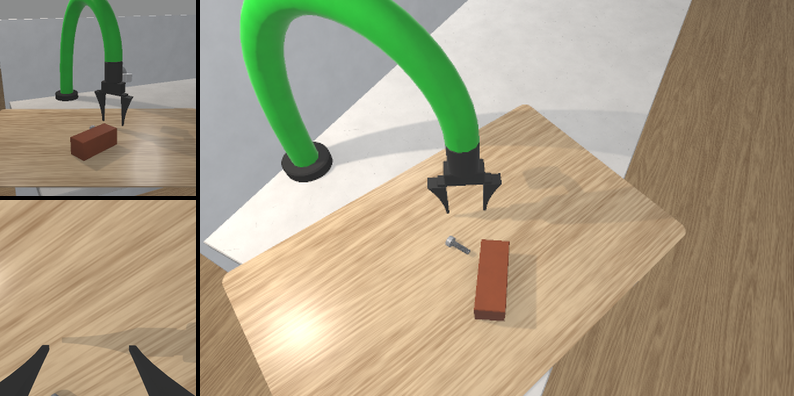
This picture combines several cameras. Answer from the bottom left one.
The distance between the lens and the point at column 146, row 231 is 12.0 cm.
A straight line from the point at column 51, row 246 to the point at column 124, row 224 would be 5.9 cm long.
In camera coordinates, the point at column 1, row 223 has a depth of 11.4 cm.
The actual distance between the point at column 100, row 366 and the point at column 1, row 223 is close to 14.2 cm.
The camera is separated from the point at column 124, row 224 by 11.9 cm.
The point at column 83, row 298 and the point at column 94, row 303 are 1.0 cm apart.
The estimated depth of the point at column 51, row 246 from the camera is 11.9 cm.
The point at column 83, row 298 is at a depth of 12.7 cm.
